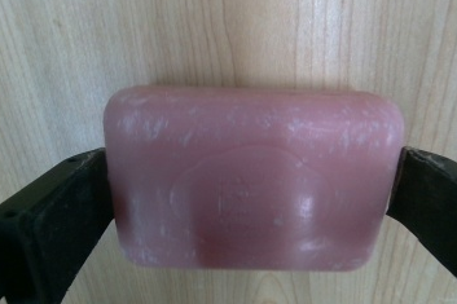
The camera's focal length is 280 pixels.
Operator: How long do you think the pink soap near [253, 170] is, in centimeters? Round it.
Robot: About 7 centimeters, I think.
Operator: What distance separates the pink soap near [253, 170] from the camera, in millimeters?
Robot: Looks like 67 millimeters.
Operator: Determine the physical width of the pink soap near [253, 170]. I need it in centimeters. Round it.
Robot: Close to 5 centimeters.
